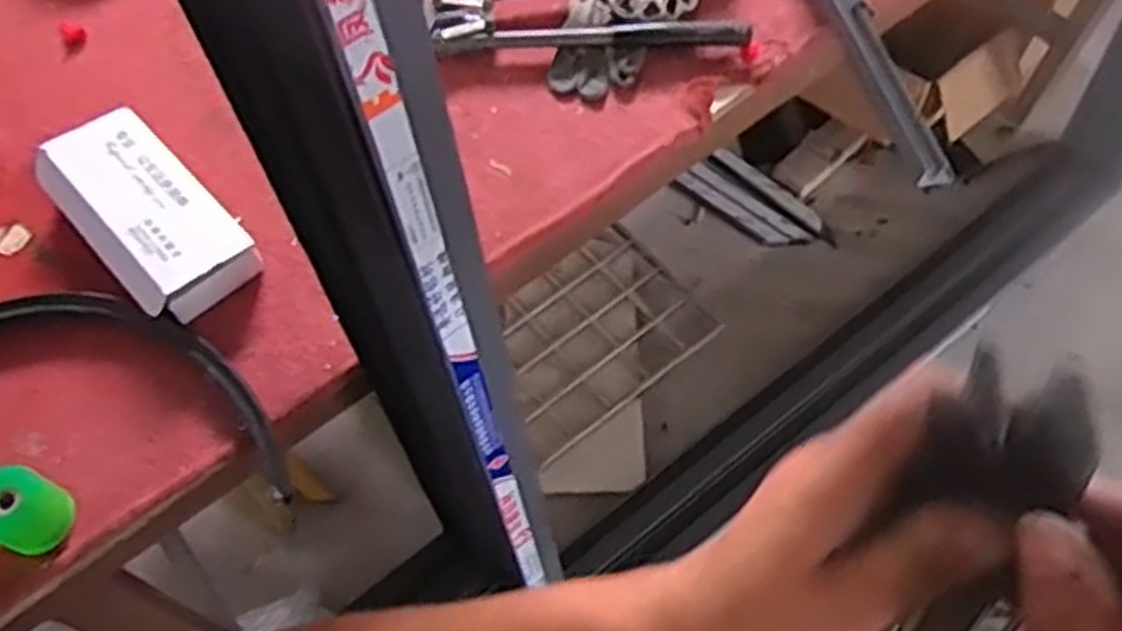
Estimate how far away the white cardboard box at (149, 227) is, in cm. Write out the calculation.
Opposite edges: (68, 130), (218, 304)
Real size ≈ 21.6 cm
Size in pixels = √((218 − 68)² + (304 − 130)²) = 230 px
Focal length ≈ 960 px
Distance = focal length × real size ÷ size in pixels = 960 × 21.6 ÷ 230 = 90.2 cm
